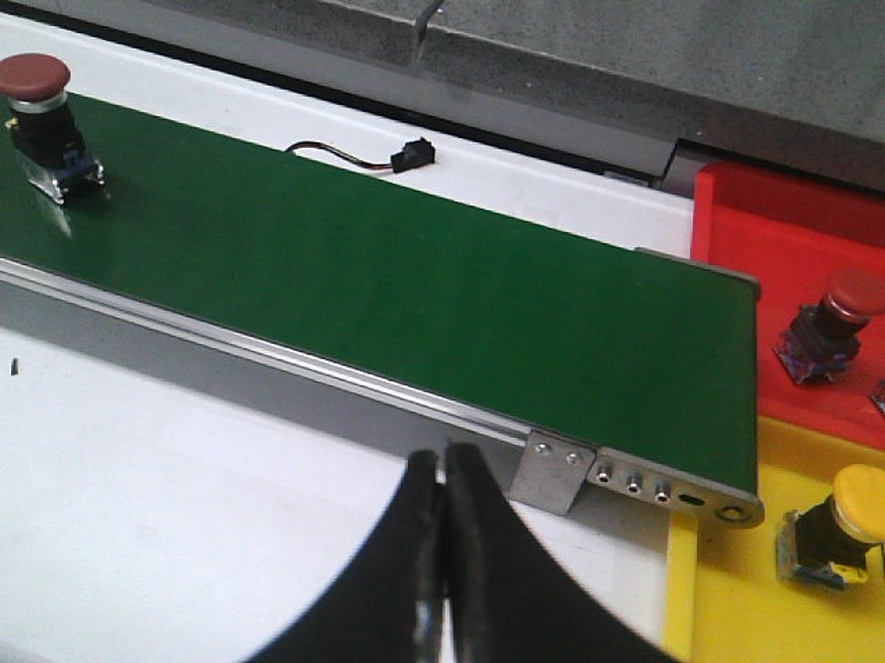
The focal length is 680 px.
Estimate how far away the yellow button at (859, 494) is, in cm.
32.5
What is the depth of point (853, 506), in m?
0.32
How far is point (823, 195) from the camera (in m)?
0.54
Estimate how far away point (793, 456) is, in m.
0.41
